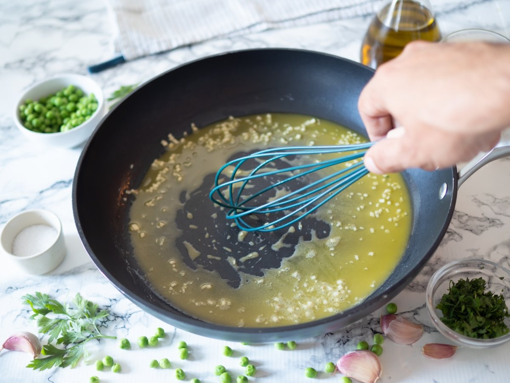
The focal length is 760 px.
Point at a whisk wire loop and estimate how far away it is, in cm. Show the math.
Location: (291, 197)
Endpoints: (216, 204), (362, 162)
Size in pixels = sqrt((362 - 216)**2 + (204 - 162)**2) = 152 px
Physical size ~ 11.3 cm
Distance = focal length * physical size / size in pixels = 760 * 11.3 / 152 = 56.5 cm
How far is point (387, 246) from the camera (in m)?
0.552
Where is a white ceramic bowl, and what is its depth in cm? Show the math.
Location: (53, 88)
Endpoints: (19, 129), (102, 93)
Size in pixels = sqrt((102 - 19)**2 + (129 - 93)**2) = 90 px
Physical size ~ 7.4 cm
Distance = focal length * physical size / size in pixels = 760 * 7.4 / 90 = 62.5 cm
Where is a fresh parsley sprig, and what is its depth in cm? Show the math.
Location: (65, 328)
Endpoints: (59, 366), (77, 293)
Size in pixels = sqrt((77 - 59)**2 + (366 - 293)**2) = 75 px
Physical size ~ 5.2 cm
Distance = focal length * physical size / size in pixels = 760 * 5.2 / 75 = 52.7 cm
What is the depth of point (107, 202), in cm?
57.7
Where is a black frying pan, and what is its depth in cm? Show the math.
Location: (216, 104)
Endpoints: (78, 165), (451, 168)
Size in pixels = sqrt((451 - 78)**2 + (168 - 165)**2) = 373 px
Physical size ~ 29.5 cm
Distance = focal length * physical size / size in pixels = 760 * 29.5 / 373 = 60.1 cm
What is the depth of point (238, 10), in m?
0.717
